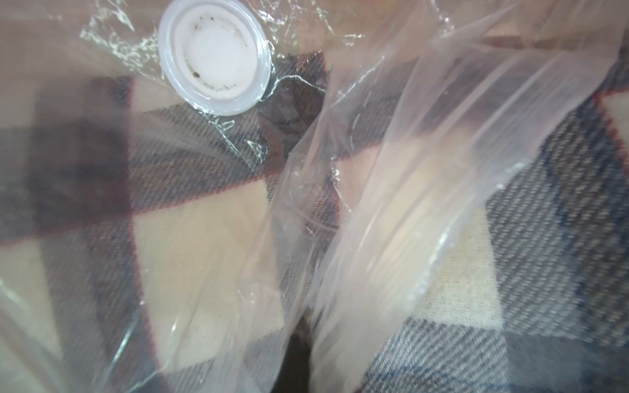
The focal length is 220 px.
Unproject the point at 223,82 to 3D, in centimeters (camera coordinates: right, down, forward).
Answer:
(-5.4, -6.4, 13.4)

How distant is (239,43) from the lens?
0.442 feet

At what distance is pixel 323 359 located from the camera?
0.223 ft

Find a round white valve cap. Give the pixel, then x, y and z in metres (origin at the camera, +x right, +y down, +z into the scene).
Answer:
(214, 57), at (-0.058, -0.076, 0.131)

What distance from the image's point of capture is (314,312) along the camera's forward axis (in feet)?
0.290

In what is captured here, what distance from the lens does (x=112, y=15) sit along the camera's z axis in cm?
12.2

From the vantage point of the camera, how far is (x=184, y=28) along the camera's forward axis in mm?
124

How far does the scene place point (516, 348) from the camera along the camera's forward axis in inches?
3.24

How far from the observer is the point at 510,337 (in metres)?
0.083

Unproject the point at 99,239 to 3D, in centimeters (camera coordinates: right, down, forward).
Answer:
(-11.7, 2.4, 12.1)

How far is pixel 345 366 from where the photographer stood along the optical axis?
8.3 centimetres

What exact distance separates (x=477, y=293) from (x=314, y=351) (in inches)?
2.67

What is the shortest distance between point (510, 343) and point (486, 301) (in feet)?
0.049
